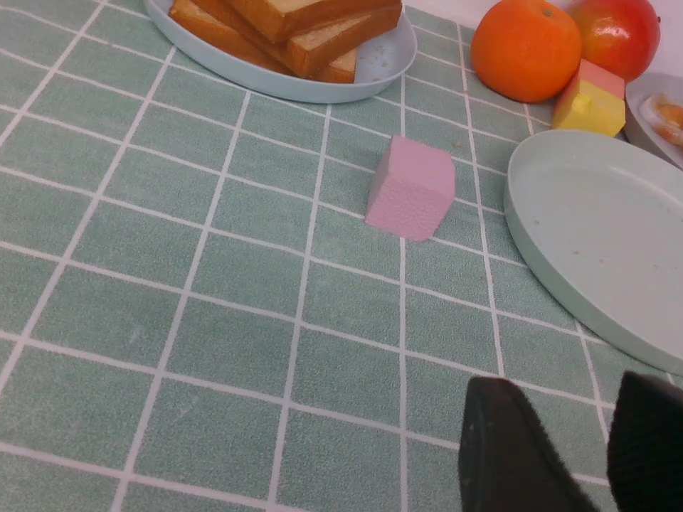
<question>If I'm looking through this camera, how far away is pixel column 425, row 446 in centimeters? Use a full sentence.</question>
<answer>Relative to the camera, pixel column 425, row 446 sits at a depth of 25.4 cm.</answer>
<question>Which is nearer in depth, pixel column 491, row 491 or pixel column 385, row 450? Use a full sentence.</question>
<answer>Pixel column 491, row 491 and pixel column 385, row 450 differ in depth, and the closer of them is pixel column 491, row 491.</answer>
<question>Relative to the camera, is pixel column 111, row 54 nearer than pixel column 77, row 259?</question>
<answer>nope</answer>
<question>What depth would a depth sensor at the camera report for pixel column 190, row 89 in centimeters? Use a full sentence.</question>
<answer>From the viewpoint of this photo, pixel column 190, row 89 is 37.1 cm away.</answer>
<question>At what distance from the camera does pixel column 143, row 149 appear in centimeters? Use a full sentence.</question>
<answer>In camera coordinates, pixel column 143, row 149 has a depth of 32.1 cm.</answer>
